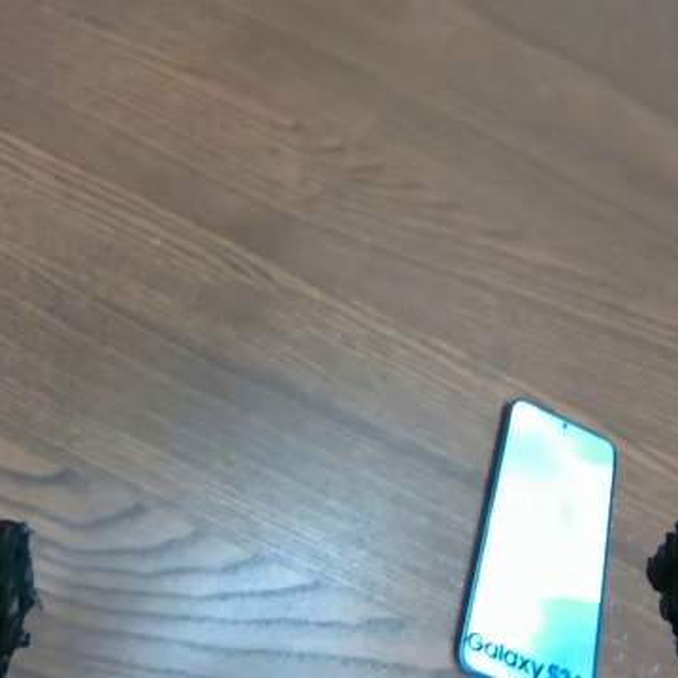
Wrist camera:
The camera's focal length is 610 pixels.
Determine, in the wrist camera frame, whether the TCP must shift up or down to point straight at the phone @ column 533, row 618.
For the fingers to point right at the phone, the wrist-cam view says move down.
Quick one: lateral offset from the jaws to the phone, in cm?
For the fingers to line up with the phone, the hand should shift 10.7 cm right.
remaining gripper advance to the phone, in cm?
Moving straight along its axis, the tool tip reaches the level of the phone after 14.9 cm.
